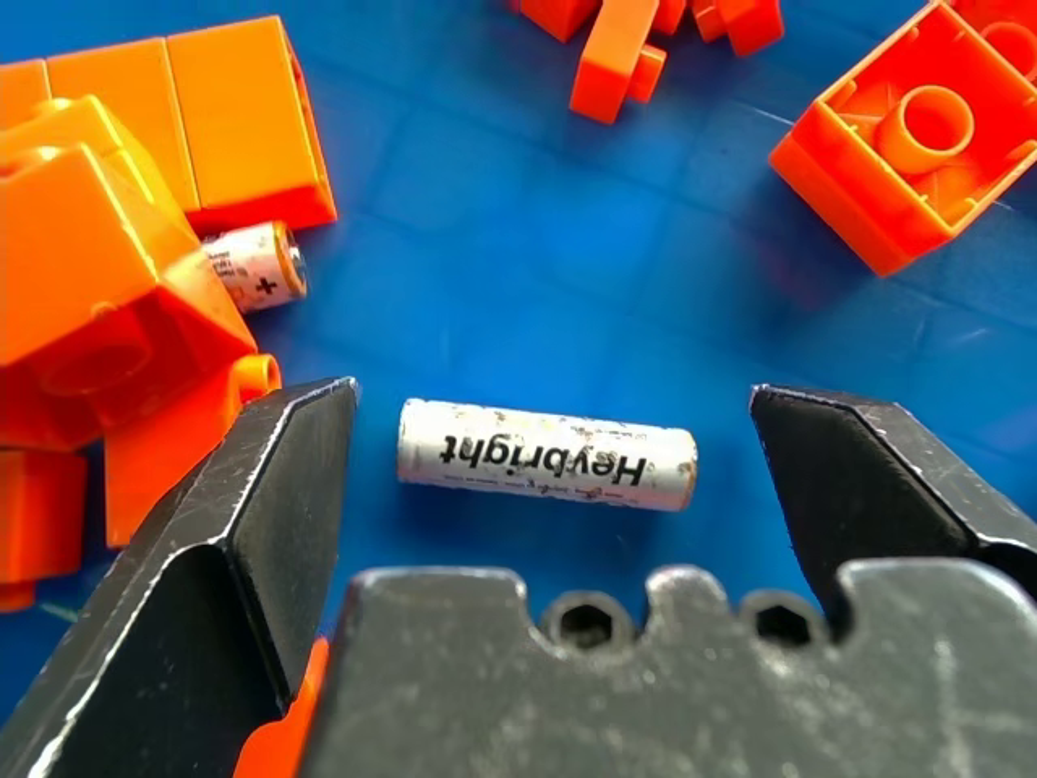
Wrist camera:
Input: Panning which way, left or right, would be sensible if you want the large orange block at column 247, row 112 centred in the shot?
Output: Left.
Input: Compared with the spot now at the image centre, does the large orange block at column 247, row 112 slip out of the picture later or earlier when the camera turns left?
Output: Later.
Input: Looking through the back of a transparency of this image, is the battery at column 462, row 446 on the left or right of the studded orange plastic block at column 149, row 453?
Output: Left.
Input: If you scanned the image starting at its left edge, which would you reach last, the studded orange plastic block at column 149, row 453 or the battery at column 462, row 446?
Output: The battery.
